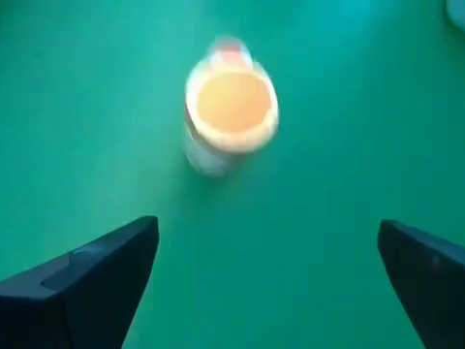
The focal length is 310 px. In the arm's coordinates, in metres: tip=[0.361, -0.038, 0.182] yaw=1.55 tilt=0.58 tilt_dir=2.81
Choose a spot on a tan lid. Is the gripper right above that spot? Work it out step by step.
Tan lid: pixel (231, 105)
Where the gripper would land: (205, 237)
Gap right in the image ≈ 0.004 m
Gap up in the image ≈ 0.086 m
Image right, in the arm's axes = (cos(yaw), sin(yaw)) = (cos(1.55), sin(1.55)) = (0.021, 1.000)
Image up, in the arm's axes = (-sin(yaw), cos(yaw)) = (-1.000, 0.021)
Move = gap right · image right + gap up · image up = 0.004 · (0.021, 1.000) + 0.086 · (-1.000, 0.021) = (-0.086, 0.006) m
Goal = tip + move = (0.361, -0.038) + (-0.086, 0.006) = (0.275, -0.032) m
Length of the move = √((-0.086)² + 0.006²) = 0.086 m
Lined up (within 0.02 m)? 0.086 ≥ 0.02, so no
